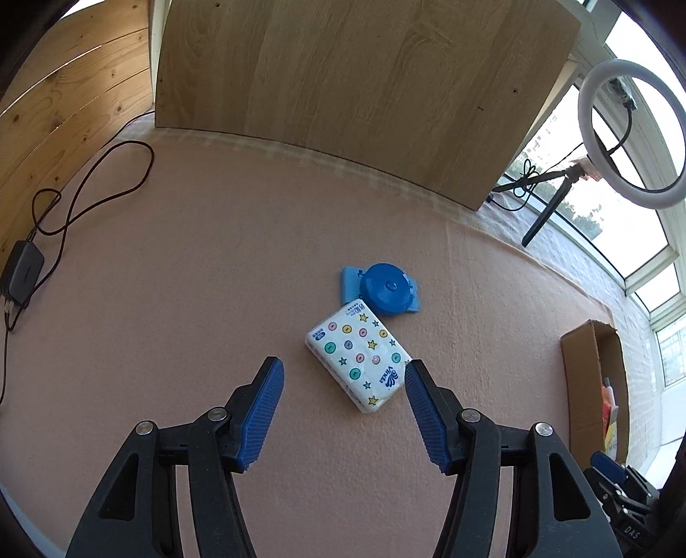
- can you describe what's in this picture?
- a black gripper with blue finger pads is over a pinkish-beige covered surface with a patterned white pack, a blue object, a cardboard box and a ring light by the windows.
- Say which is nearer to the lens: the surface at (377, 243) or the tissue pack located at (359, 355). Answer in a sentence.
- Between the surface at (377, 243) and the tissue pack located at (359, 355), the one that comes first in depth is the tissue pack located at (359, 355).
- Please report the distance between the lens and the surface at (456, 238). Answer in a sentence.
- In camera coordinates, the surface at (456, 238) has a depth of 323 mm.
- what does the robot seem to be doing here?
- it looks like it's reaching to pick up the white patterned pack.
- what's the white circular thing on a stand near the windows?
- a ring light
